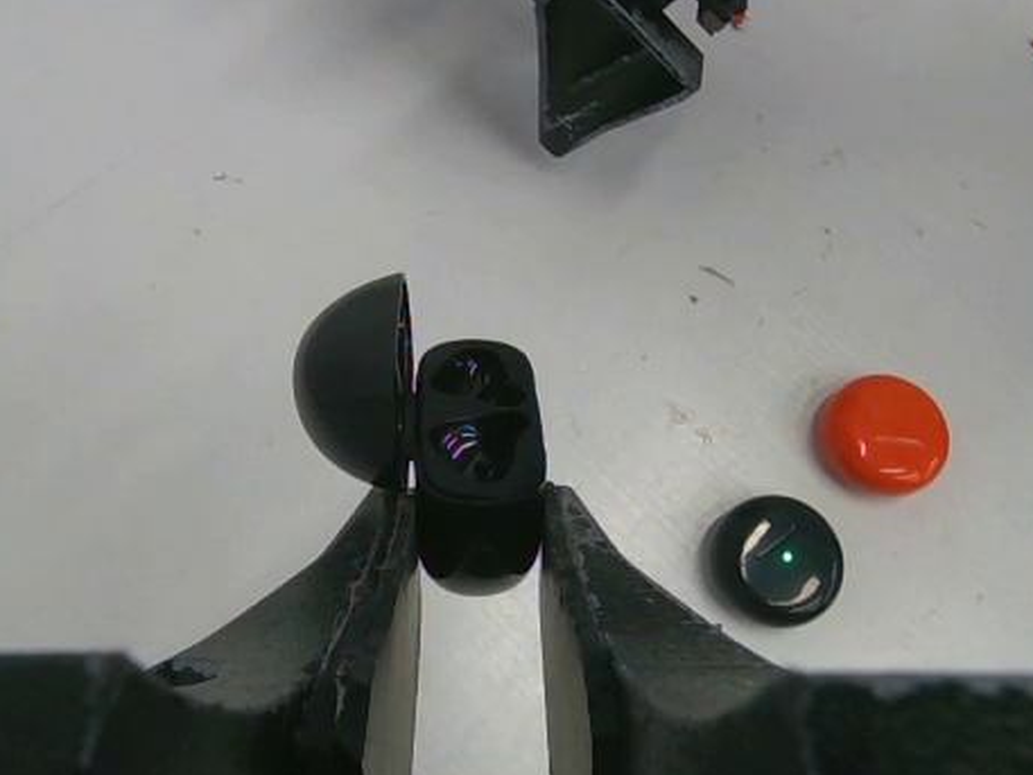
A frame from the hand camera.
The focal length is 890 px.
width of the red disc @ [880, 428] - 5 centimetres.
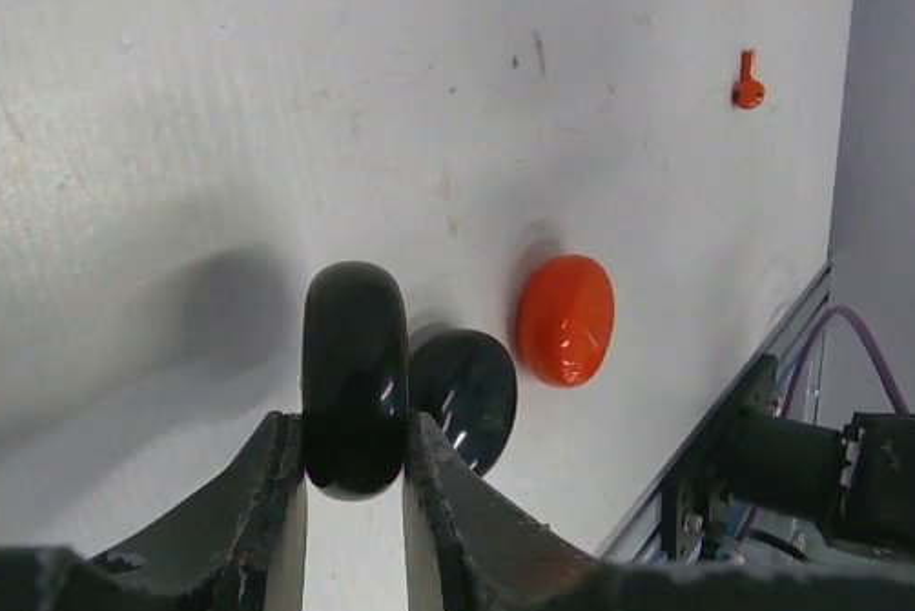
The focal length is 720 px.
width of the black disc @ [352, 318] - 2 centimetres.
